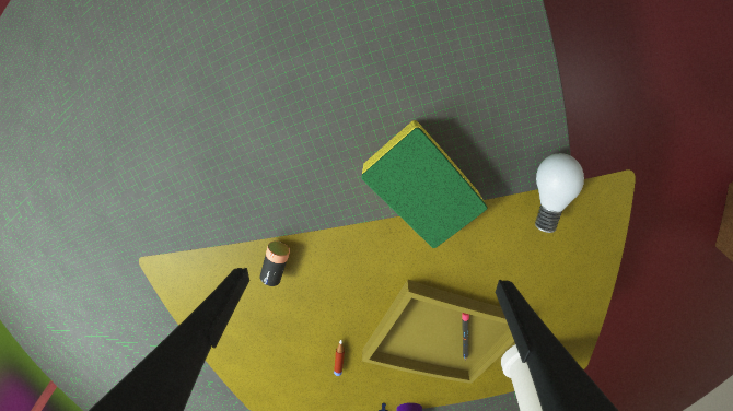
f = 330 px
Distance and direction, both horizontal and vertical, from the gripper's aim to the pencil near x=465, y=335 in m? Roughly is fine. 0.12 meters to the right, then 0.28 meters down.
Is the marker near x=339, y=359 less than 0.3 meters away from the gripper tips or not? No.
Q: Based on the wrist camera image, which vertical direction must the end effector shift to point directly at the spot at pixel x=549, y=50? Up.
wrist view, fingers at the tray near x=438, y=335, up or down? Down.
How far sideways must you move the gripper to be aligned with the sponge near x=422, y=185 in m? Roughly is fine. 0.04 meters to the right.
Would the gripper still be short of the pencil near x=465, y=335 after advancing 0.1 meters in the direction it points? Yes.
